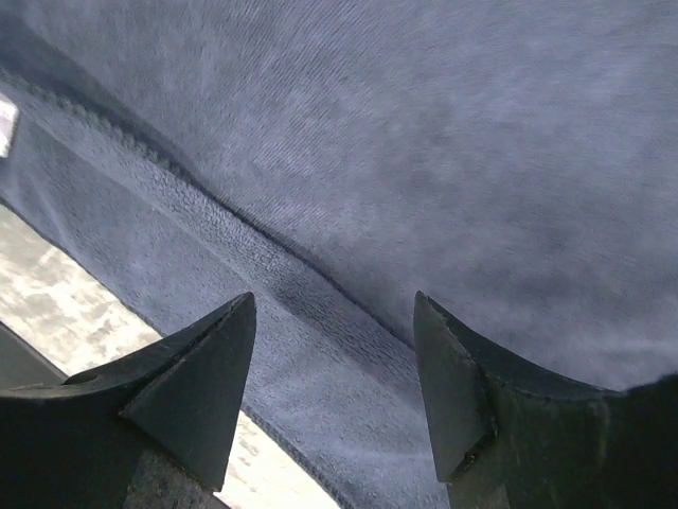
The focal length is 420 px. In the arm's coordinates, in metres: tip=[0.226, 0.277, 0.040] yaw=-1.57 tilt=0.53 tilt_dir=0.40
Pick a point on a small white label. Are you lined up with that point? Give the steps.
Small white label: pixel (7, 108)
Going straight down, the gripper lands at: (347, 275)
Gap right in the picture: about -0.145 m
Gap up in the picture: about 0.064 m
Picture right, in the arm's axes = (cos(yaw), sin(yaw)) = (cos(-1.57), sin(-1.57)) = (0.001, -1.000)
Picture up, in the arm's axes = (-sin(yaw), cos(yaw)) = (1.000, 0.001)
Move = gap right * picture right + gap up * picture up = -0.145 * (0.001, -1.000) + 0.064 * (1.000, 0.001) = (0.064, 0.145) m
Goal = tip + move = (0.226, 0.277) + (0.064, 0.145) = (0.290, 0.422) m
Distance to move = sqrt(0.064^2 + 0.145^2) = 0.158 m
Lined up (within 0.02 m)? 0.158 >= 0.02, so no
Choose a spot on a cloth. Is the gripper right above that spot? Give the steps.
Cloth: pixel (340, 158)
Going straight down, the gripper lands at: (347, 275)
Gap right in the picture: about -0.003 m
Gap up in the picture: about 0.047 m
Picture right, in the arm's axes = (cos(yaw), sin(yaw)) = (cos(-1.57), sin(-1.57)) = (0.001, -1.000)
Picture up, in the arm's axes = (-sin(yaw), cos(yaw)) = (1.000, 0.001)
Move = gap right * picture right + gap up * picture up = -0.003 * (0.001, -1.000) + 0.047 * (1.000, 0.001) = (0.047, 0.003) m
Goal = tip + move = (0.226, 0.277) + (0.047, 0.003) = (0.273, 0.280) m
Distance to move = sqrt(0.047^2 + 0.003^2) = 0.047 m
Lined up (within 0.02 m)? 0.047 >= 0.02, so no
